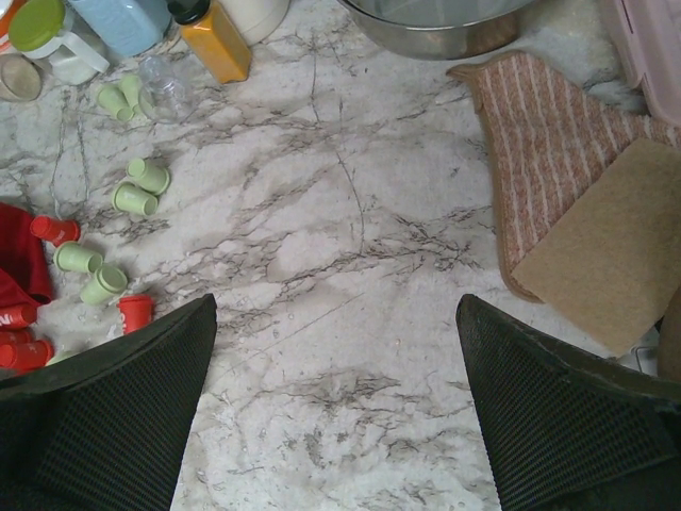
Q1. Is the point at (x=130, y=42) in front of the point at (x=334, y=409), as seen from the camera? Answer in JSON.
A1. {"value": false}

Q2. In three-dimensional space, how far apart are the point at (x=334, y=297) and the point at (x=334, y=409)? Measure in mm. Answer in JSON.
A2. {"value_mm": 100}

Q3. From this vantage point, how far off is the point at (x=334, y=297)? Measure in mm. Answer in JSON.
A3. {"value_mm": 396}

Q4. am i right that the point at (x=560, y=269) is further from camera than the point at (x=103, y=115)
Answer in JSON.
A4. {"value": false}

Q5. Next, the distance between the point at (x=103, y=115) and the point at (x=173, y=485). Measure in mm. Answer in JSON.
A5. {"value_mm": 584}

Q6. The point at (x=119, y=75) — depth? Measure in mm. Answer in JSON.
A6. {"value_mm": 572}

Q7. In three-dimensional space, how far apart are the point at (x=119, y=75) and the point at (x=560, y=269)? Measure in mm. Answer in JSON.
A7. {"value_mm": 599}

